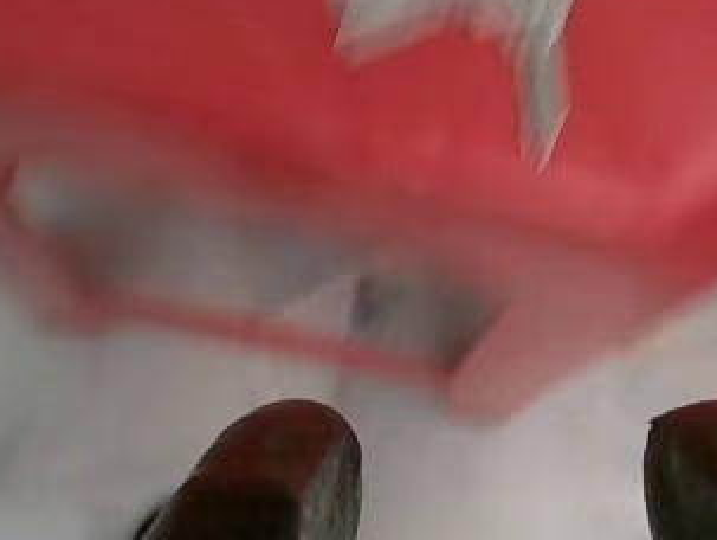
### Depth reading at the spot at (476, 41) (millimetres)? Reply in plain English.
Around 194 millimeters.

### What's the depth to the spot at (692, 436) (millimetres)? Reply in plain English.
Around 90 millimeters.

### Guess how far the spot at (498, 8) is from the lens. Measure in millimetres. Reply in plain English.
About 194 millimeters.

### Distance of the spot at (192, 368) from the lens (millimetres)? Reply in plain English.
Estimated at 624 millimeters.

### Guess how far the spot at (88, 103) is from the lens. Measure in millimetres. Reply in plain English.
The depth is 196 millimeters.

### Quick sanity check: the spot at (453, 171) more than 400 millimeters out from the camera?
No

